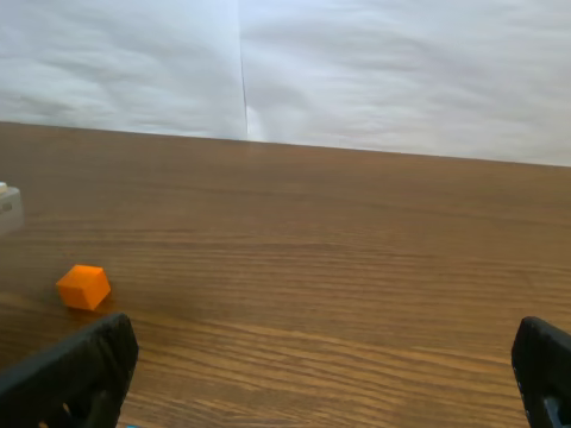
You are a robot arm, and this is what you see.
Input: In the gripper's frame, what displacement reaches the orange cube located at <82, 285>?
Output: 20.4 centimeters to the left / 12.9 centimeters down / 18.0 centimeters forward
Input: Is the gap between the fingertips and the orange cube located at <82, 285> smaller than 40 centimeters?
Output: yes
